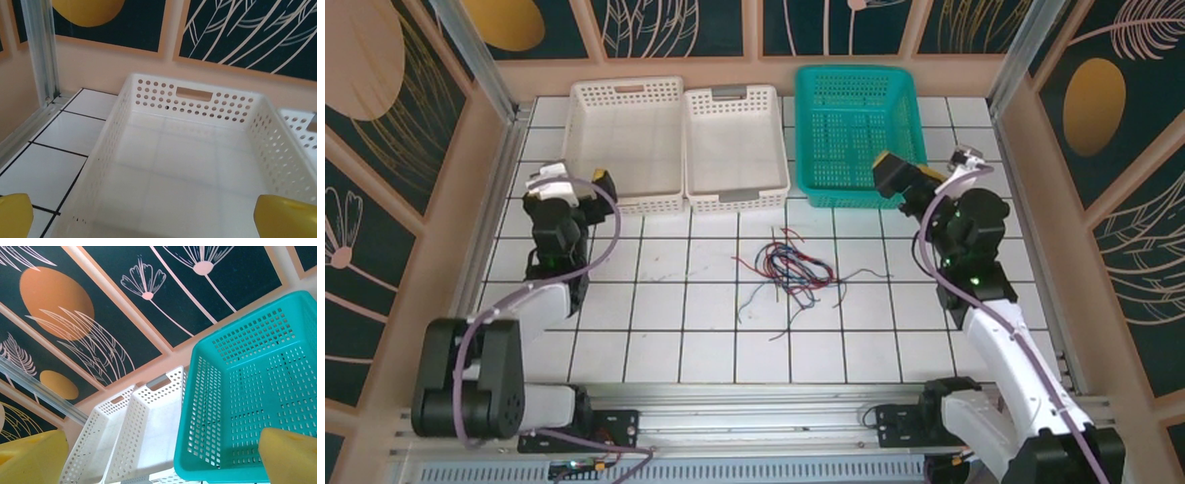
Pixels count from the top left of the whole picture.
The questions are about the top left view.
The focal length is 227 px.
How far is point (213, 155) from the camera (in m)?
0.380
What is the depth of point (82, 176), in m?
0.218
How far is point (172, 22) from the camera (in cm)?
40.5
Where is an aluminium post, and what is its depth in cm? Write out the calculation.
Pixel: (38, 42)
Endpoints: (29, 47), (55, 42)
Span in the image = sqrt((55 - 29)^2 + (47 - 42)^2) = 26 px
Actual span ≈ 5.1 cm
Distance = focal length * actual span / span in the image = 227 * 5.1 / 26 = 44.5 cm
